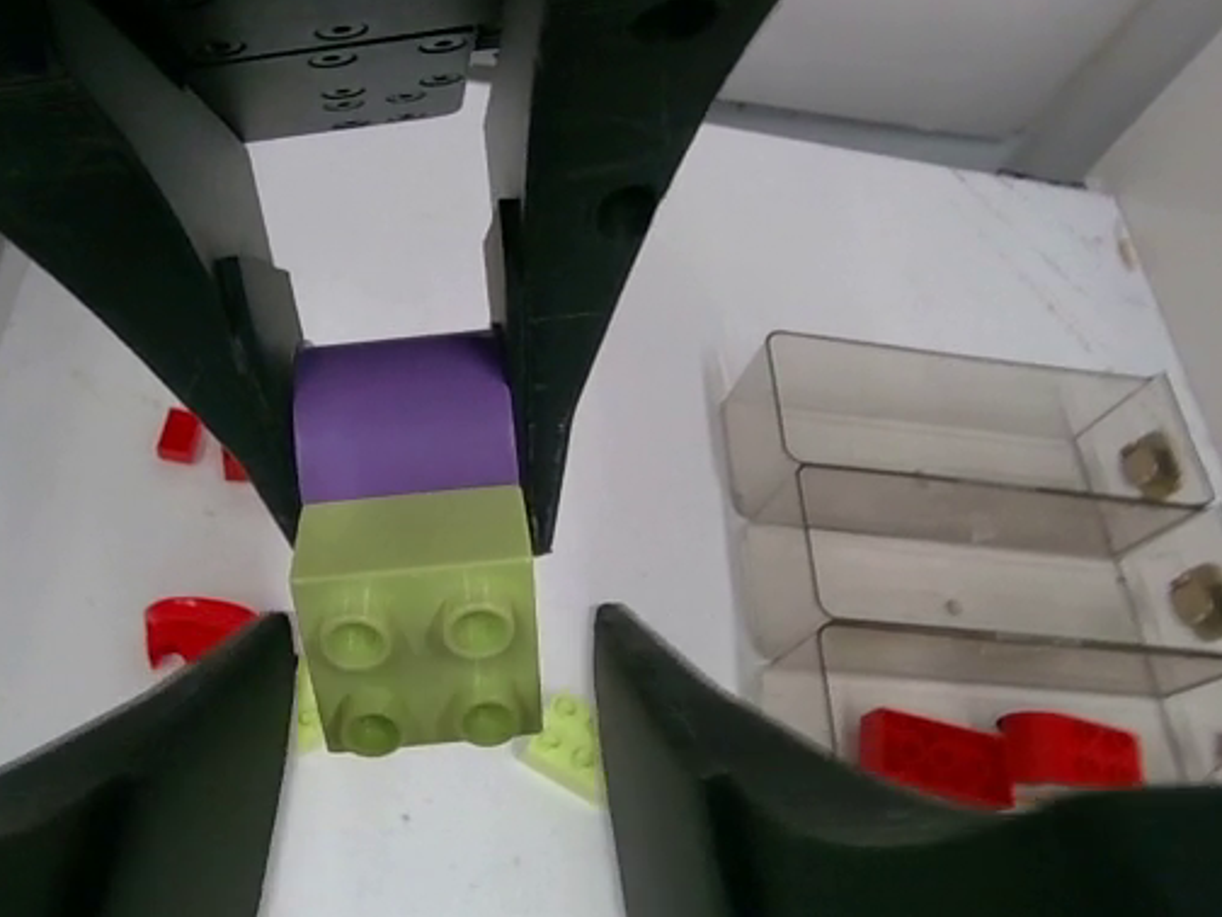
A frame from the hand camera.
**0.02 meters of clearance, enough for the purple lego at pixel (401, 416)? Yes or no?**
no

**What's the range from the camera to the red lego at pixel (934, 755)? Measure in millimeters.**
approximately 426 millimeters

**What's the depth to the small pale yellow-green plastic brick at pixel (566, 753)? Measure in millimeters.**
approximately 402 millimeters

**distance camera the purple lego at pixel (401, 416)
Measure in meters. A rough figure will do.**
approximately 0.14 meters

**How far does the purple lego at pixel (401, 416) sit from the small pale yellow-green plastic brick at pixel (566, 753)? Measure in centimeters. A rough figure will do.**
approximately 29 centimeters

